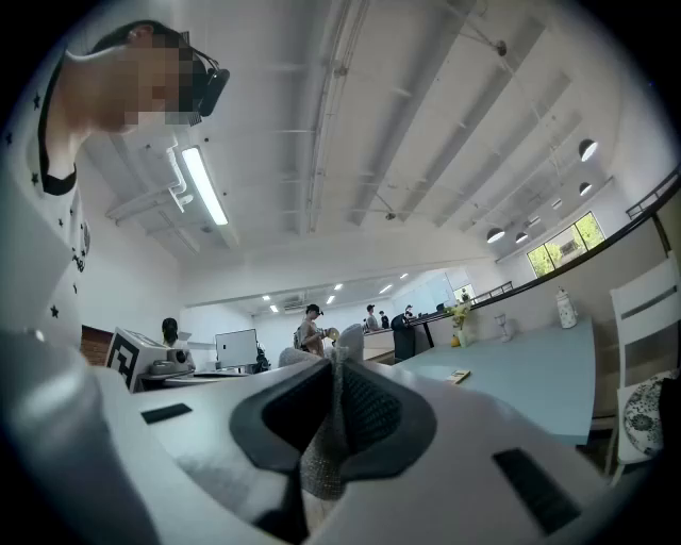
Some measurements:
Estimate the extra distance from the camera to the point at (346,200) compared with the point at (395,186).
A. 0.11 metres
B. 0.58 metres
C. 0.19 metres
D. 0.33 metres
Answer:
B
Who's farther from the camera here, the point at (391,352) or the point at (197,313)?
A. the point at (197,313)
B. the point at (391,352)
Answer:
A
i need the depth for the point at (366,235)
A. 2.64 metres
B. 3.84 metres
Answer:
B
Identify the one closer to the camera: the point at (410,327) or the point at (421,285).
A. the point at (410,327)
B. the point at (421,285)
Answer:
A
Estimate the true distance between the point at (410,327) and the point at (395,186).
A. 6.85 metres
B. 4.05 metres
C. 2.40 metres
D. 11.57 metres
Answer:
C
